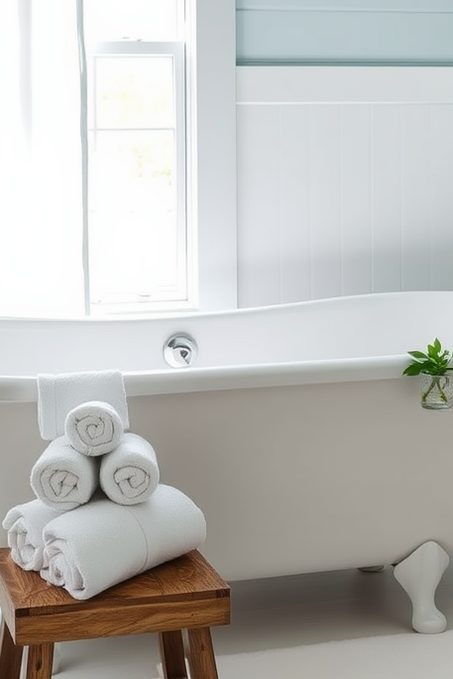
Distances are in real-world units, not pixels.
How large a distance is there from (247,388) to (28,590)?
680mm

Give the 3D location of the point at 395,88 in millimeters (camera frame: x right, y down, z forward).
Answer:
(502, -744, 3661)

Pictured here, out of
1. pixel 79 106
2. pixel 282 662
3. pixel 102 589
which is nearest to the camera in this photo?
pixel 102 589

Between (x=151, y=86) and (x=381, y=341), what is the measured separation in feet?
3.21

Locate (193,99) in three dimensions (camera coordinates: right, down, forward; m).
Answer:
(-0.09, -0.68, 3.52)

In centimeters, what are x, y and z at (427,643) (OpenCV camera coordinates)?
(44, 66, 282)

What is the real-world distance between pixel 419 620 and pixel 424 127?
1512 mm

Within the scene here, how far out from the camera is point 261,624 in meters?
2.95

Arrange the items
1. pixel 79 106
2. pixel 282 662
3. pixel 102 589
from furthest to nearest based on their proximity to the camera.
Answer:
pixel 79 106, pixel 282 662, pixel 102 589

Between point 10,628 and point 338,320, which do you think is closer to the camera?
point 10,628

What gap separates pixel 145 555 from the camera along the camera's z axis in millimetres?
2128

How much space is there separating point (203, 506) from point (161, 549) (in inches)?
20.5

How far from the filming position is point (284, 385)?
2.60 m

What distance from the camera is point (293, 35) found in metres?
3.57

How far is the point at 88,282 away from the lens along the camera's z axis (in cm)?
333

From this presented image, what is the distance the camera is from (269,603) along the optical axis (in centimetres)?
308

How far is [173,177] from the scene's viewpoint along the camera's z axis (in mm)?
3591

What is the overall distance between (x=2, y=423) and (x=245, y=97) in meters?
1.43

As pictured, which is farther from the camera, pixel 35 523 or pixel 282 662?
pixel 282 662

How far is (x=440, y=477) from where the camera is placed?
2810 millimetres

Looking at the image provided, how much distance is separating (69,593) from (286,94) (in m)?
1.91

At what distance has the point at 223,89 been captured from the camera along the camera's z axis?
350 cm

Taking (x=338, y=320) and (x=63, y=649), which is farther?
(x=338, y=320)
